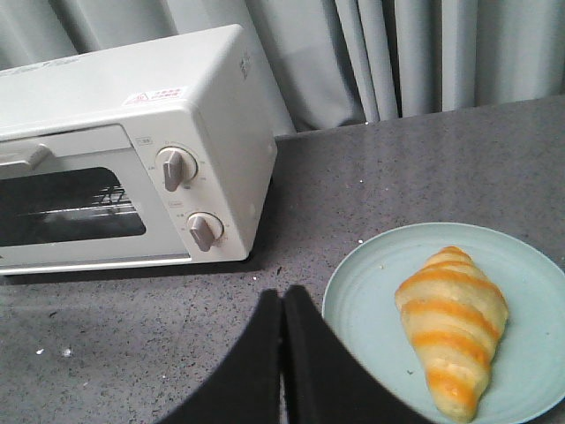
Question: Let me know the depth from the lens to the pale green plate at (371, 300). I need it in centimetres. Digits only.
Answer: 40.0

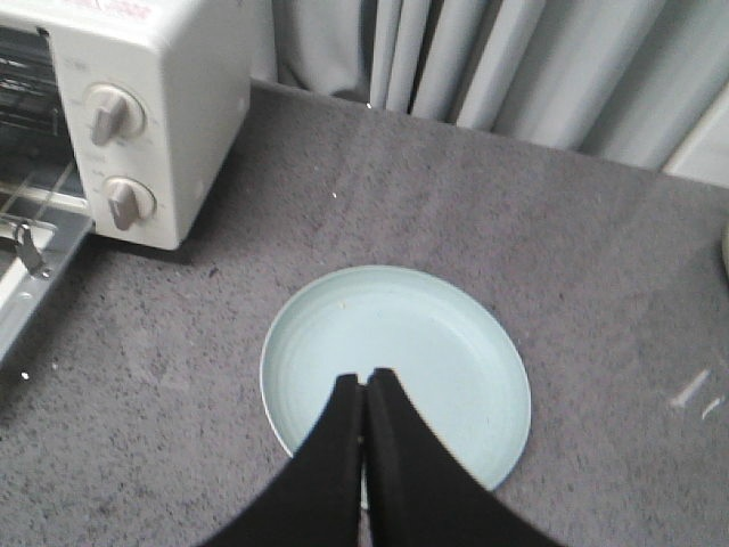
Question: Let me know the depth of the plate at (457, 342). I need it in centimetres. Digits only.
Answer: 46.1

